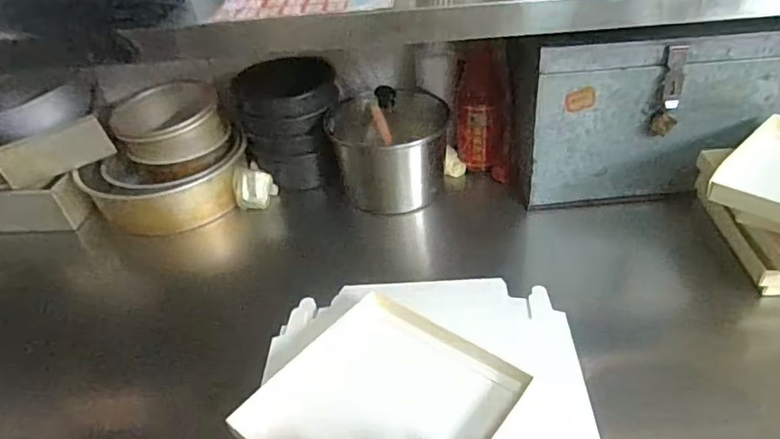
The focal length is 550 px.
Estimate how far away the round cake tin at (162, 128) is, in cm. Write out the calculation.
Endpoints: (107, 123), (229, 124)
True size ≈ 19.4 cm
Apparent size = √((229 - 107)² + (124 - 123)²) = 122 px
Distance from the camera = focal length × true size / apparent size = 550 × 19.4 / 122 = 87.5 cm
